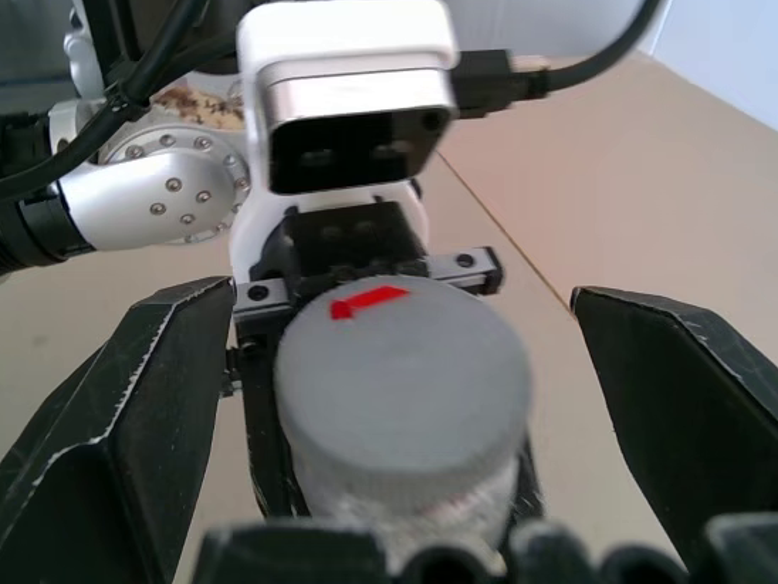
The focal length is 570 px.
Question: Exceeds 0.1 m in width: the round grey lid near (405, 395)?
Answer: nope

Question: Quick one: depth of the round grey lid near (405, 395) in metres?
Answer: 0.102

